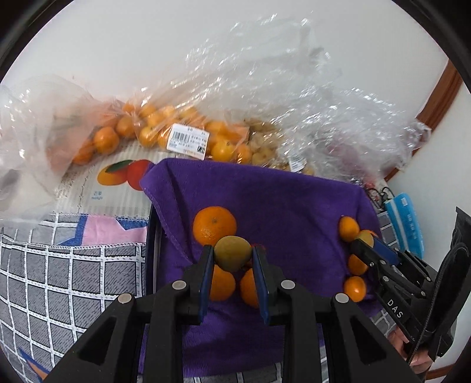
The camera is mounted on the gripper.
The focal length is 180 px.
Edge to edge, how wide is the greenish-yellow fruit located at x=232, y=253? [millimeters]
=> 24 millimeters
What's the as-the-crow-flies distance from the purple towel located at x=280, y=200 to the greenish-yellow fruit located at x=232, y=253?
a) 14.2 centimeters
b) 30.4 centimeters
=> a) 14.2 centimeters
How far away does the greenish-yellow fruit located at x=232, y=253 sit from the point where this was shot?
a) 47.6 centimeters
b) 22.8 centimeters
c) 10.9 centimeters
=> c) 10.9 centimeters
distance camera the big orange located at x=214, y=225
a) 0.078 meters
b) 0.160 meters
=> b) 0.160 meters
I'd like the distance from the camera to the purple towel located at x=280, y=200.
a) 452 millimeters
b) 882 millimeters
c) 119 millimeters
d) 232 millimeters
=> d) 232 millimeters
